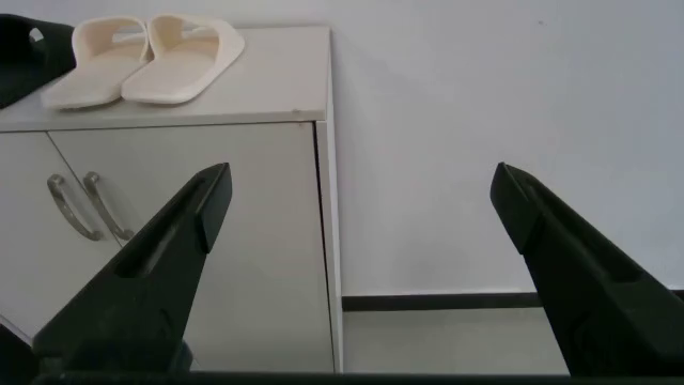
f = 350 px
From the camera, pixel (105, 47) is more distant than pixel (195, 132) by 87 millimeters.
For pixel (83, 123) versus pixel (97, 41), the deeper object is pixel (97, 41).
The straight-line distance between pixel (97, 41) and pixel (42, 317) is 427 millimeters.
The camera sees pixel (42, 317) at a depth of 535 millimeters.
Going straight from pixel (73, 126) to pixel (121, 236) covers 148 millimeters.
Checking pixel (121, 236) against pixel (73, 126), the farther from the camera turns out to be pixel (121, 236).
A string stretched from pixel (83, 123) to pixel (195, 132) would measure 107 millimeters.
